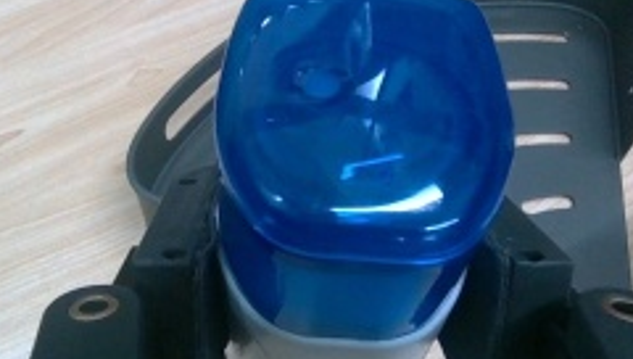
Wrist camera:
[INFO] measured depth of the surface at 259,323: 8.2 cm.
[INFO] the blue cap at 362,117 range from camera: 7.6 cm.
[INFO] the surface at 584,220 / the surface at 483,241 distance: 21.4 cm.
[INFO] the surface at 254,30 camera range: 8.2 cm.
